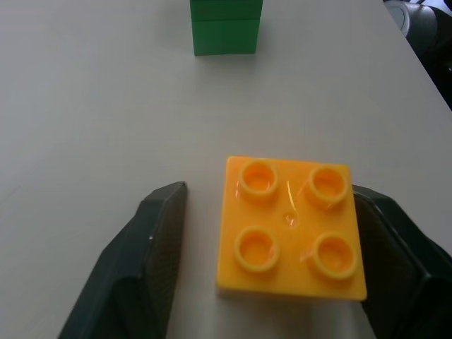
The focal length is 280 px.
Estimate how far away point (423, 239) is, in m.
0.065
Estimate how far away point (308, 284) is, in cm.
6.7
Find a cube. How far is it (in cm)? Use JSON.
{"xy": [289, 226], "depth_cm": 7.4}
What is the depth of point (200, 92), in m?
0.130
